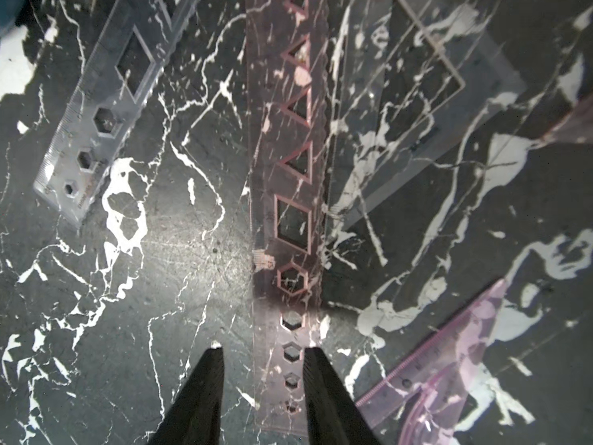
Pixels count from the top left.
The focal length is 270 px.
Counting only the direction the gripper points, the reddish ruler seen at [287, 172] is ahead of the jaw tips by 4.8 centimetres.
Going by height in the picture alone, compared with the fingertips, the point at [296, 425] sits lower.
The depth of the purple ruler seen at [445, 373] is 12.0 centimetres.
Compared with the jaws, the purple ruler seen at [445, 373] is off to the right.
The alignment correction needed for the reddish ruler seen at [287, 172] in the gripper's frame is 0.4 centimetres to the right and 4.9 centimetres up.
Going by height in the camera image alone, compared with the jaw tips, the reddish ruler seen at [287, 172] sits higher.
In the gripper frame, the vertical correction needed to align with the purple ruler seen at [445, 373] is 2.8 centimetres down.
